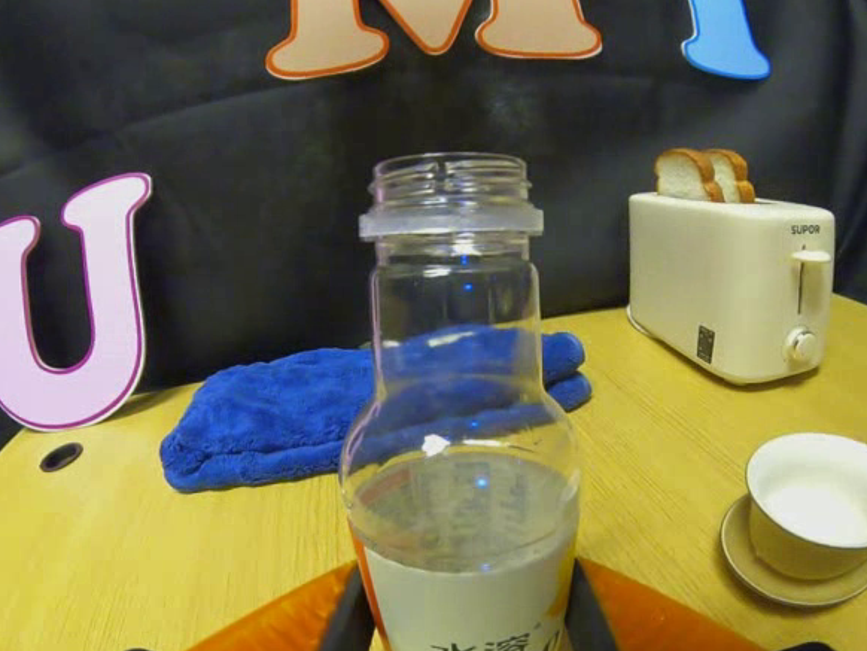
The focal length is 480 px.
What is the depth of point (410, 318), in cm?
8.9
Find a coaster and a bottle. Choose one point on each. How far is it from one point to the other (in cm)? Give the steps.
Coaster: at (800, 593), depth ≈ 14.4 cm
Bottle: at (462, 444), depth ≈ 9.0 cm
Offset in the image plane ≈ 16.9 cm
Depth offset = 14.4 - 9.0 = 5.4 cm
Total distance = √(offset in the image plane² + depth offset²) = √(16.9² + 5.4²) = 17.7 cm
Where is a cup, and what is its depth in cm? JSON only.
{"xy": [833, 493], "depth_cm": 17.1}
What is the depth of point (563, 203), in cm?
48.9
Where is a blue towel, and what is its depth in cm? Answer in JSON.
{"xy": [270, 414], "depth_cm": 33.8}
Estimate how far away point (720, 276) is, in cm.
32.8
